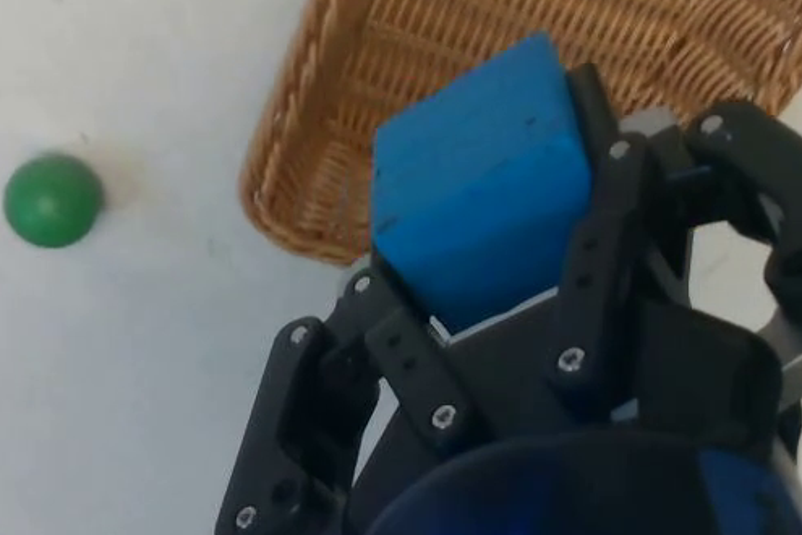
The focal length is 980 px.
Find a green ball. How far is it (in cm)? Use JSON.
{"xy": [54, 198], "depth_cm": 46.3}
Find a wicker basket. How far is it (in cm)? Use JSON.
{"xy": [621, 8], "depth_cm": 41.3}
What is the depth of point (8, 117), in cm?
47.4
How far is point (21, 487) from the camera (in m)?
0.668
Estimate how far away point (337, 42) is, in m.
0.391
